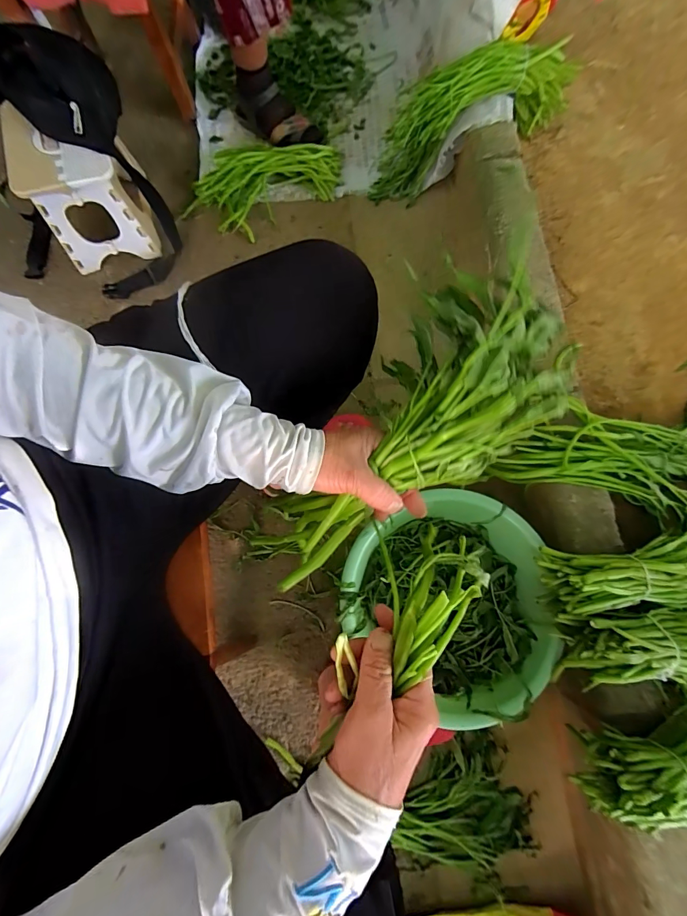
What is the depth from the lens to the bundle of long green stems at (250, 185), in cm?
86.5
